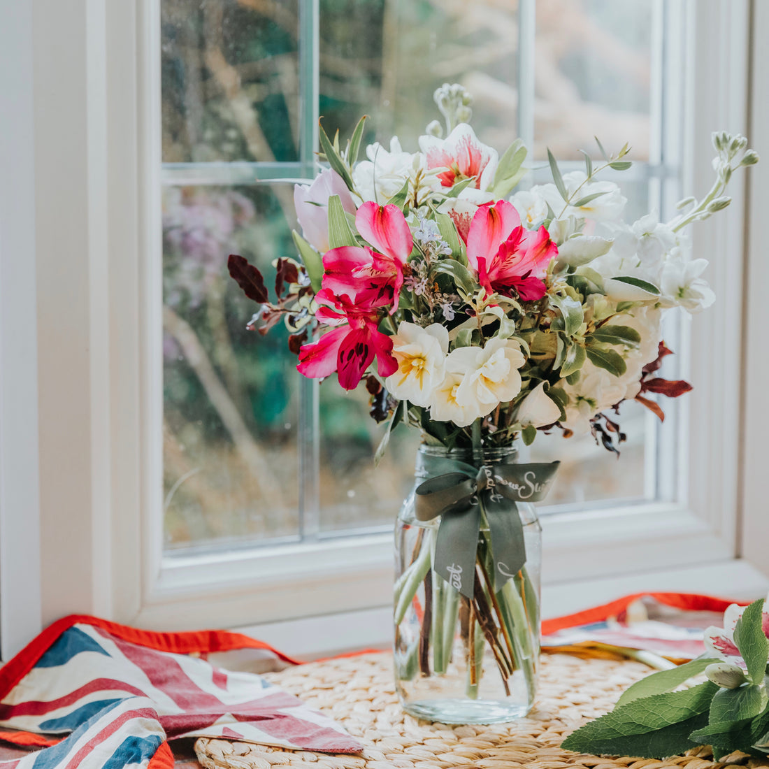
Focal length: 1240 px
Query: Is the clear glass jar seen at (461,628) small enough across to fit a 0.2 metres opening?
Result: Yes
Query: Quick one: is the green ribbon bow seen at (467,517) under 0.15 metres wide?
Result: Yes
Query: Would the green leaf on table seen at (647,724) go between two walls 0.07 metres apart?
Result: Yes
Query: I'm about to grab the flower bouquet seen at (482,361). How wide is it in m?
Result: 0.264 metres
